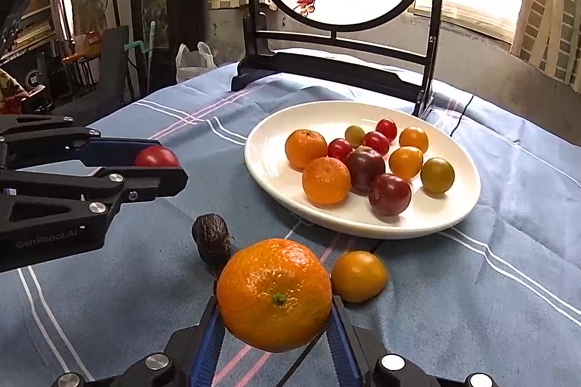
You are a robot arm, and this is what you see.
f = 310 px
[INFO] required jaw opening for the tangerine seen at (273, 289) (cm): 4.2
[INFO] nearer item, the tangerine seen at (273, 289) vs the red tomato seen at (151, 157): tangerine
